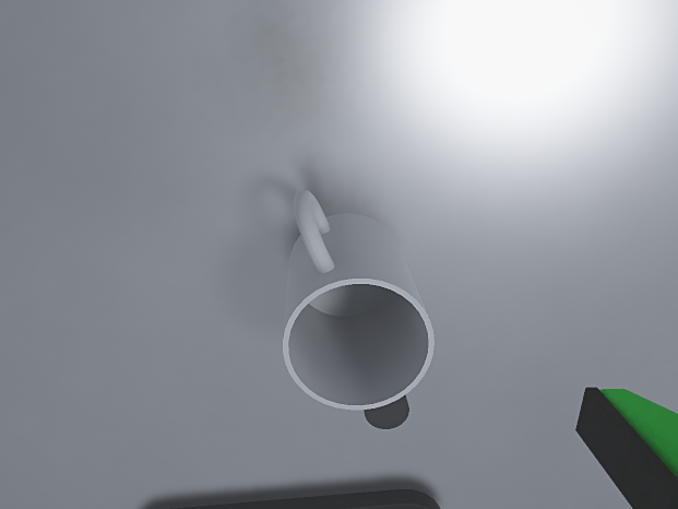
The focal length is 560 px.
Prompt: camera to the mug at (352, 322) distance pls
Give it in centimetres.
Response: 39.9

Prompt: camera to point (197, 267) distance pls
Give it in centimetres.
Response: 39.2

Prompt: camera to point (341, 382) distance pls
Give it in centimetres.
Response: 33.0

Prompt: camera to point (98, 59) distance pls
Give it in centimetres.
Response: 33.8

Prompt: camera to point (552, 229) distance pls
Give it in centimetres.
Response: 39.6

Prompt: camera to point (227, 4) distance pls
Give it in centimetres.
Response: 33.2

